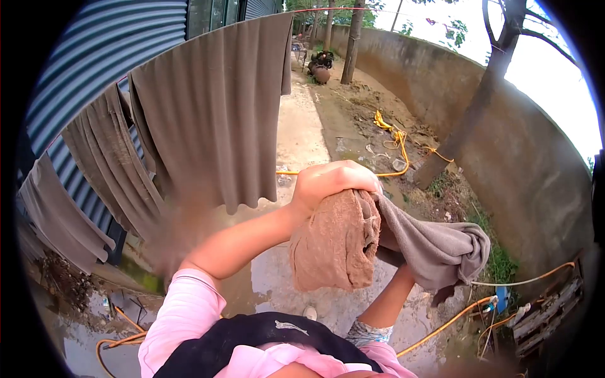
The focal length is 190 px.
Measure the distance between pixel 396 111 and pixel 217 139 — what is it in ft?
14.417

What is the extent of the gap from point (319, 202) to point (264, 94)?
39.2 centimetres

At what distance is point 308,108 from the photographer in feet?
10.050

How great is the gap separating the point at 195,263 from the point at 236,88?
397 mm

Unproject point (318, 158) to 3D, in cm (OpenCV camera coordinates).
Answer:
(8.2, -47.3, 233.3)

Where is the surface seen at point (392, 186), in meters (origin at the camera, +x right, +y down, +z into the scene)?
(1.038, -0.141, 2.345)

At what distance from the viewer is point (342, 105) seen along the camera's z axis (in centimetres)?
345.7

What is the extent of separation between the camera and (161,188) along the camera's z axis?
0.493 meters

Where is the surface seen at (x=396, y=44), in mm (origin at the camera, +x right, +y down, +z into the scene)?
(2184, -3943, 3475)

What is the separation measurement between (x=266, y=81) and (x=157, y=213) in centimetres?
55.9

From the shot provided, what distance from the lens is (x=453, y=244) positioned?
0.734 ft

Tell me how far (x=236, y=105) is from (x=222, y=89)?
2.43 inches

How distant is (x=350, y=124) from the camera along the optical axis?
9.863ft

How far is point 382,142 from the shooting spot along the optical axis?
278.3 centimetres

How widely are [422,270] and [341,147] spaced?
2.589 meters

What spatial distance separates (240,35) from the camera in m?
0.288

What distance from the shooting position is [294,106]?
3.052 metres

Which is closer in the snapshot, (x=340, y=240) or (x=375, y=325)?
(x=340, y=240)

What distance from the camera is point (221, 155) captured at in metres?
0.518
